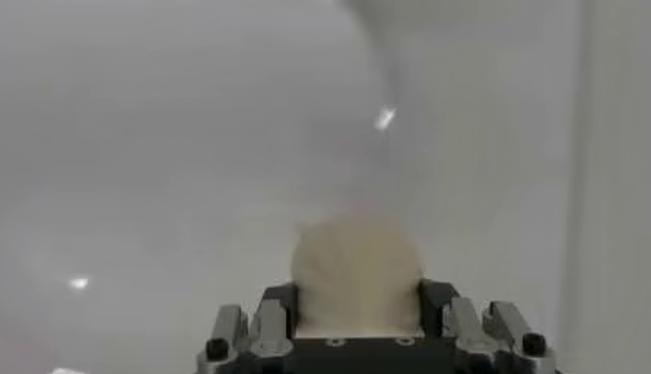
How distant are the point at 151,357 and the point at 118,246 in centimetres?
7.5

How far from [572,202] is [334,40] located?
26.8cm

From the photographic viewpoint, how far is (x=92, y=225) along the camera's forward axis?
29.6cm

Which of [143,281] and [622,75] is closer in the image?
[143,281]

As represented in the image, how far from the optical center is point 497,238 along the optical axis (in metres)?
0.404

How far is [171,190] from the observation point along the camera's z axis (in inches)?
12.25

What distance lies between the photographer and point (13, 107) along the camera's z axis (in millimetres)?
277

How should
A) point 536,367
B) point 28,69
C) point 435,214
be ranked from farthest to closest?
point 435,214 > point 28,69 > point 536,367

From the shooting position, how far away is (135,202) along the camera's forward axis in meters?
0.304

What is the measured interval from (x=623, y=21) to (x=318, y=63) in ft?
0.972

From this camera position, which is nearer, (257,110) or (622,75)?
(257,110)

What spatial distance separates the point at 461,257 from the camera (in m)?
0.394

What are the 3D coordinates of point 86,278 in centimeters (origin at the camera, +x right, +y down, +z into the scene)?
(-14.6, 5.6, 29.6)

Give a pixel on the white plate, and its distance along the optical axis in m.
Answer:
(85,181), 0.294 m

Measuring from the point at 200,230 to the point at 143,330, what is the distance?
0.073m

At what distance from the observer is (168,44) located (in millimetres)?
300

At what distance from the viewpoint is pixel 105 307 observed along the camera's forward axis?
0.302 meters

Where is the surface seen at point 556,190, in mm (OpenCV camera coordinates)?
(205, 3, 421)
